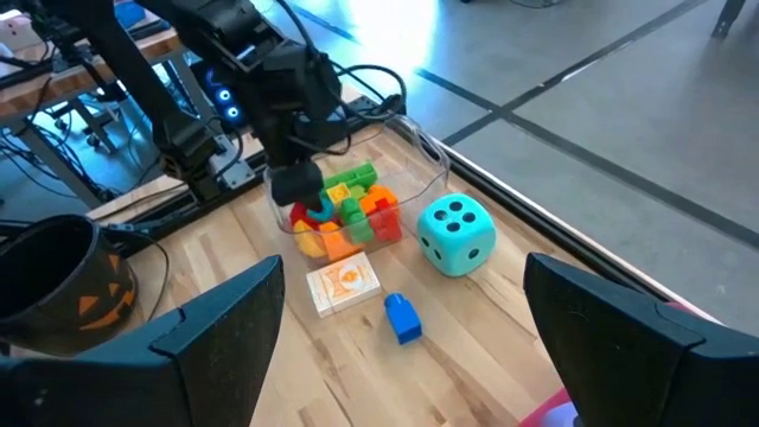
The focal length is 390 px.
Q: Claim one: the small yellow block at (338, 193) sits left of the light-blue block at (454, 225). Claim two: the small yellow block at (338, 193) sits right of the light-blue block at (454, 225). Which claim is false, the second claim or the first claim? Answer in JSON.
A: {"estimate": "the second claim"}
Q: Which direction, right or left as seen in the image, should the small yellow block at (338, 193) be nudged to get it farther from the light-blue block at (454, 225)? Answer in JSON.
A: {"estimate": "left"}
